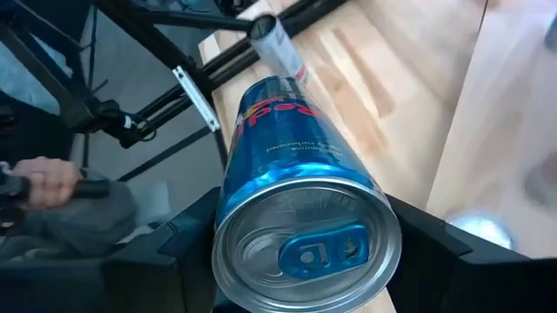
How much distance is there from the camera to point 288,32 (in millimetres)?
618

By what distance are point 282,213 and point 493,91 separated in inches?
16.53

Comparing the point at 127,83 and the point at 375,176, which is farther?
the point at 127,83

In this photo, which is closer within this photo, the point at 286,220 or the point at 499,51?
the point at 286,220

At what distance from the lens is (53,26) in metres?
2.92

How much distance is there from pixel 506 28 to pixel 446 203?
0.26 meters

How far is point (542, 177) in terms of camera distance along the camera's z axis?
312 mm

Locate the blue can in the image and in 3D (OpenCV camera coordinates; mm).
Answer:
[287, 165], at (3, 3, 70)

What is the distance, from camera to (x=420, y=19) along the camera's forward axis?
1.652ft

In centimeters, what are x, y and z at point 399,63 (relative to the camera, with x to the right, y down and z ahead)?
(21.3, -15.8, 49.1)

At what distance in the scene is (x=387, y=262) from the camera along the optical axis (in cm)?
7.9

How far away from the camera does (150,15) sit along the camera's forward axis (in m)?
0.50

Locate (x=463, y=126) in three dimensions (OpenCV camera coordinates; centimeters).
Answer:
(24.5, -3.6, 36.7)

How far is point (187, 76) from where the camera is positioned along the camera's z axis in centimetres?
60.7

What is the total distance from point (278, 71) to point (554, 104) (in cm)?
38.4

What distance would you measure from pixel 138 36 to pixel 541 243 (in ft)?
2.16

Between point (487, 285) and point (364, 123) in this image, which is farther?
point (364, 123)

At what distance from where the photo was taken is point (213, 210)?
0.08 meters
